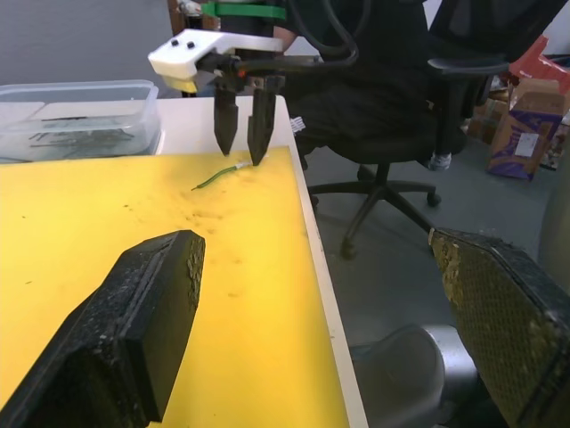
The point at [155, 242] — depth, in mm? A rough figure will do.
78 mm
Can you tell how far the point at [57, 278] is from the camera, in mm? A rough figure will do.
234 mm
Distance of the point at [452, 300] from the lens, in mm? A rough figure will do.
88 mm
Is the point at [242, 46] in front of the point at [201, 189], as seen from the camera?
Yep
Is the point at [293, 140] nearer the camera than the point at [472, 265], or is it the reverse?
The point at [472, 265]
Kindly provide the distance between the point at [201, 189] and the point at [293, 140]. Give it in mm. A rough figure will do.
157 mm
